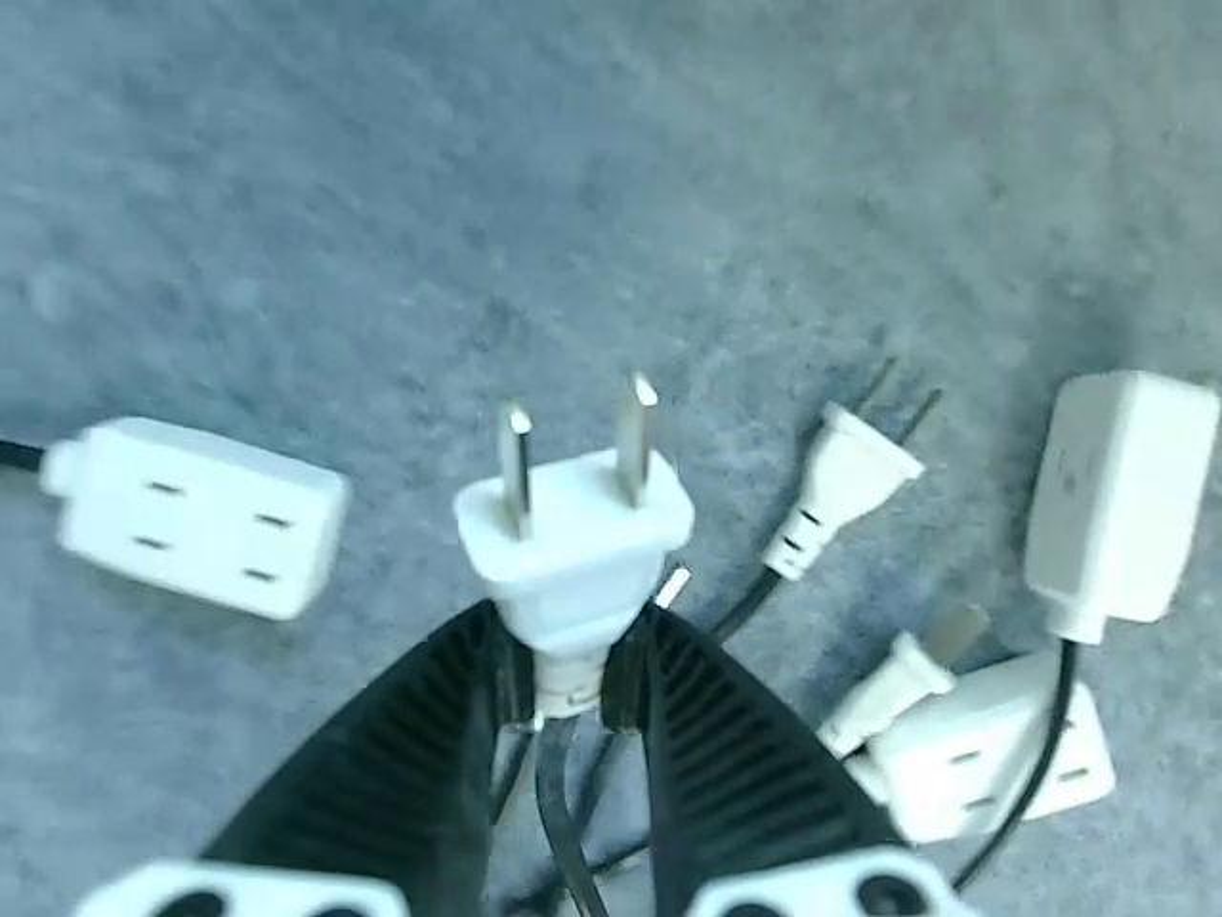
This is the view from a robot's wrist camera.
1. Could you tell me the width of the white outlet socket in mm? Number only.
31
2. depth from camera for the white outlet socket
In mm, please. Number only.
170
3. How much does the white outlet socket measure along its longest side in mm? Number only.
58
